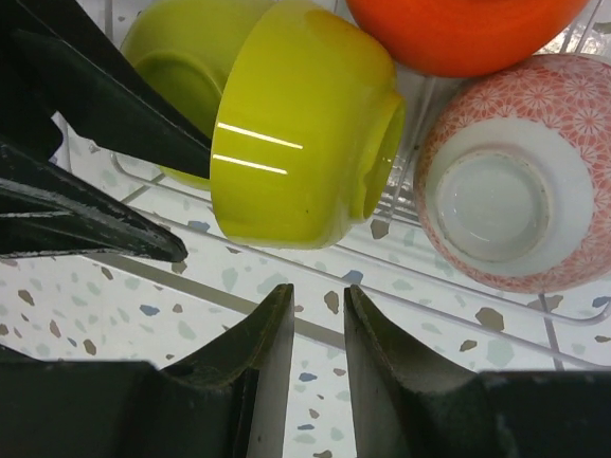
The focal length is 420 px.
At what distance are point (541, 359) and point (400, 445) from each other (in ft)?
0.877

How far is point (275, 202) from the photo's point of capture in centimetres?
15.7

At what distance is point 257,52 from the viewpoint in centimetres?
14.9

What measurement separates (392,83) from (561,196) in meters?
0.084

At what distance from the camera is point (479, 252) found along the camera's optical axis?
0.584 ft

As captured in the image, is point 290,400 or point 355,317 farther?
point 290,400

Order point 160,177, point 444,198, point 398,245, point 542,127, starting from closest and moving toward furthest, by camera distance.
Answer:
point 542,127
point 444,198
point 398,245
point 160,177

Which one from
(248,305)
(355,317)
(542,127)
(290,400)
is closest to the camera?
(355,317)

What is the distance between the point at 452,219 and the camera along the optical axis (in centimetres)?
18.2

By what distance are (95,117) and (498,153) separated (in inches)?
6.20

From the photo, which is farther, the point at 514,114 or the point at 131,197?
the point at 131,197

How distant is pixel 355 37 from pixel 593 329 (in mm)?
233

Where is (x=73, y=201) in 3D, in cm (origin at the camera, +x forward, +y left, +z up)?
(12.8, 7.0, 0.8)

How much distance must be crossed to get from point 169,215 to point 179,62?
0.165m

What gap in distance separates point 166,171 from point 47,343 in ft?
1.073

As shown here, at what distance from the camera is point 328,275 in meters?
0.297

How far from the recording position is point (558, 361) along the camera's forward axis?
27.0 centimetres

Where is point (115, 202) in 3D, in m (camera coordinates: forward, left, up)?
(0.133, 0.060, 0.008)

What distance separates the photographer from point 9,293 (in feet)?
1.354

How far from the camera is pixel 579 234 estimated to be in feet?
0.520

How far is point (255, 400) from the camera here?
69 millimetres

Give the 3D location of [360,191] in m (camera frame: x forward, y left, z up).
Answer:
(0.177, -0.023, 0.016)

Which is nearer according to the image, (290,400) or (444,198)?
(444,198)
